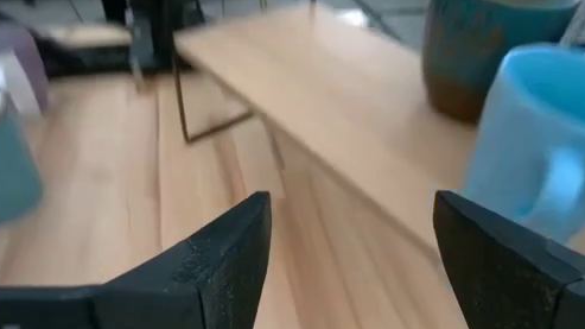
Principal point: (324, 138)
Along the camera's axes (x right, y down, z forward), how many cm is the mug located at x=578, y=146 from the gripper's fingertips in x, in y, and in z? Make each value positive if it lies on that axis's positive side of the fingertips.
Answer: [10.6, -1.5, 6.3]
